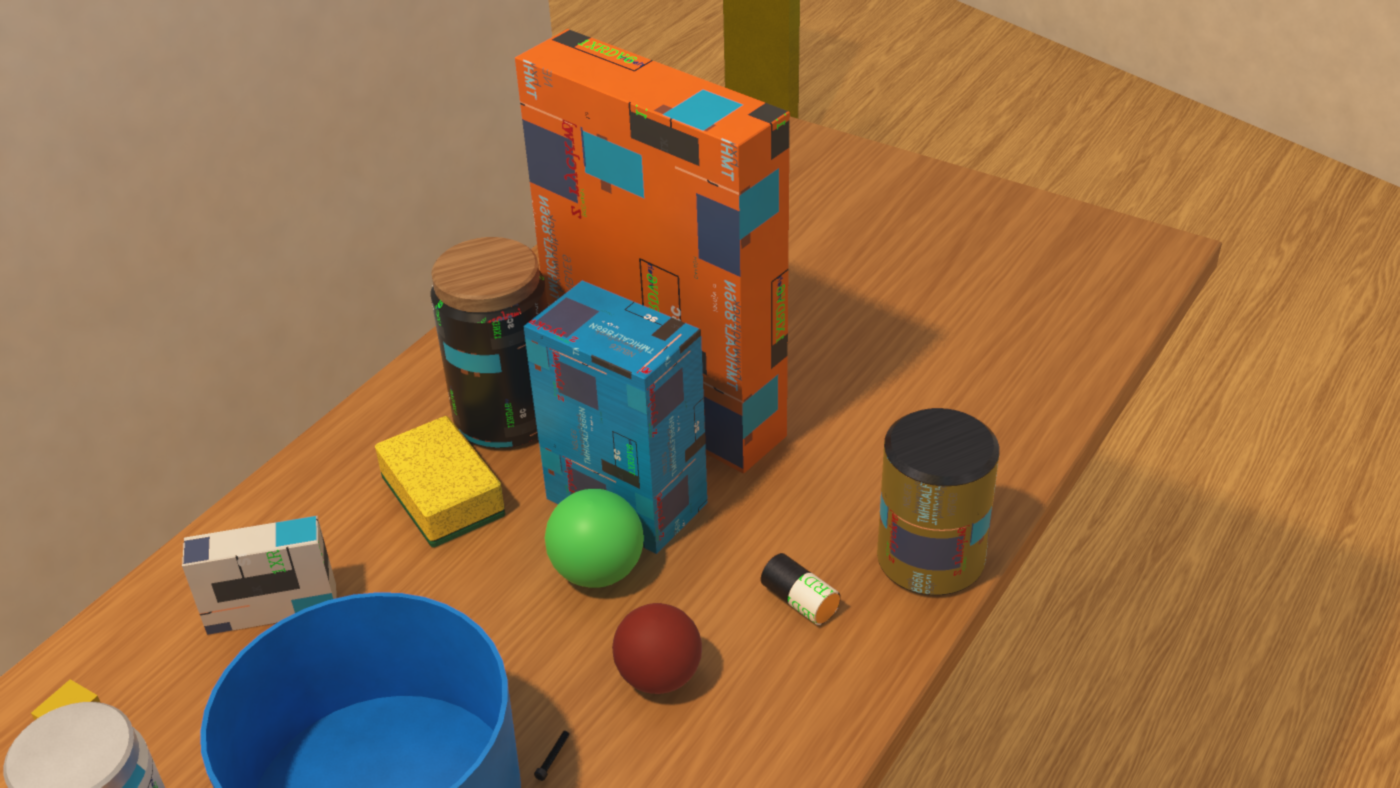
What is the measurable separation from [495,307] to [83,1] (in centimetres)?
40.3

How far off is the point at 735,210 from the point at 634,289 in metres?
0.141

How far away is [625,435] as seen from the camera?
100.3cm

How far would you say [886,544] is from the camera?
1.017 meters

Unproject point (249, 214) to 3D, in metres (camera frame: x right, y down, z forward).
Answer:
(-0.403, -0.161, 1.358)

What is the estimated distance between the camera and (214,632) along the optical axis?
3.332ft

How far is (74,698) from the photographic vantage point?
946 millimetres

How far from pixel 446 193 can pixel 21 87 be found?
0.526 metres

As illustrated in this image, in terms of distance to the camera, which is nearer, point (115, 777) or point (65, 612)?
point (115, 777)

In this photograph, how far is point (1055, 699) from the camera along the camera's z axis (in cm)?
211.8

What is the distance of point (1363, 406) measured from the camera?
256.9cm

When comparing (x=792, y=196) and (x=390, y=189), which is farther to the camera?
(x=390, y=189)

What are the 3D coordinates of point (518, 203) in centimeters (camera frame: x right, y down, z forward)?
(-20.4, -21.4, 170.5)

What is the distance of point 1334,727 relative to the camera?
6.782ft

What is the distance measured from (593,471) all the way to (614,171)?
8.13 inches

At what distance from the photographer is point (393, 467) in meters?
1.089

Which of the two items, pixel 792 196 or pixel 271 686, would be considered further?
pixel 792 196

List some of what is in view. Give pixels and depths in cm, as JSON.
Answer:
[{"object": "jar", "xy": [488, 337], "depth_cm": 107.5}, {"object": "battery", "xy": [800, 588], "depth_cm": 100.0}]
